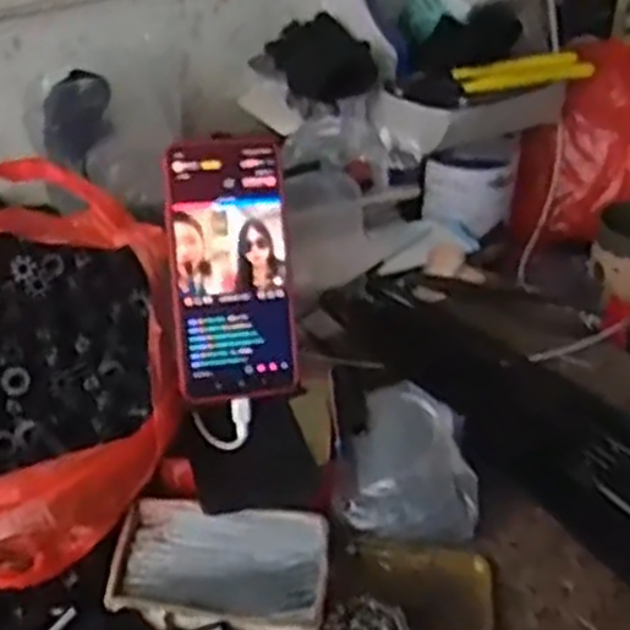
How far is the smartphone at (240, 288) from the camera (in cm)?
57.5
